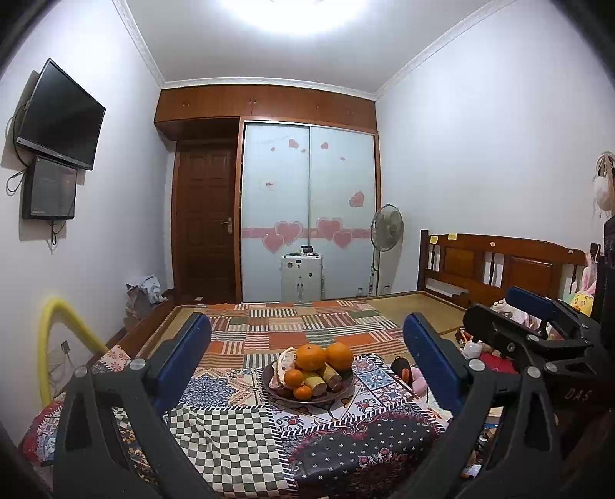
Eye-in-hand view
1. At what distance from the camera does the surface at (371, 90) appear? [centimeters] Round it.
232 centimeters, roughly.
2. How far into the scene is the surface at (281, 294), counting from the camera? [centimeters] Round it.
It's 207 centimeters away.
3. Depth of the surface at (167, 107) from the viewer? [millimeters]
Depth: 1934 millimeters.
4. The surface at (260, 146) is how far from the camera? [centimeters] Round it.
I'd estimate 226 centimeters.
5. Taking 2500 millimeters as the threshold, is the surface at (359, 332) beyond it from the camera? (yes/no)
no
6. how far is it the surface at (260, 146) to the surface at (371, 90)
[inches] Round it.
The distance is about 60 inches.
